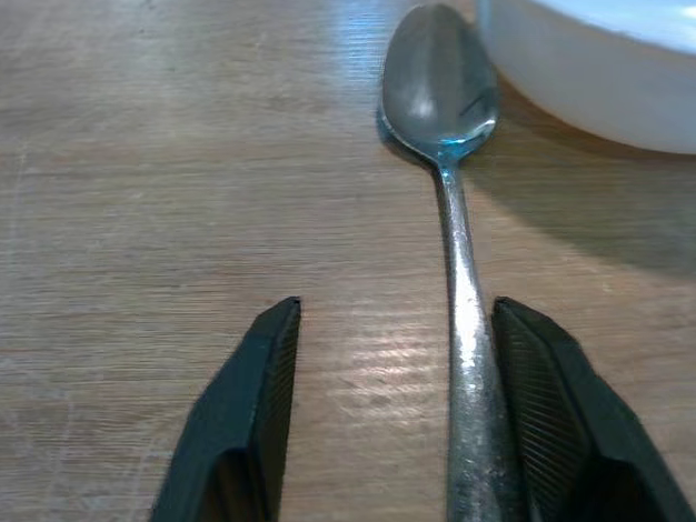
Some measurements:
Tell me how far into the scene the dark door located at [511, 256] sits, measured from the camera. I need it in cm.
I can't find the dark door in this picture.
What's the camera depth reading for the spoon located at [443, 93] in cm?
The spoon located at [443, 93] sits 11.4 cm from the camera.
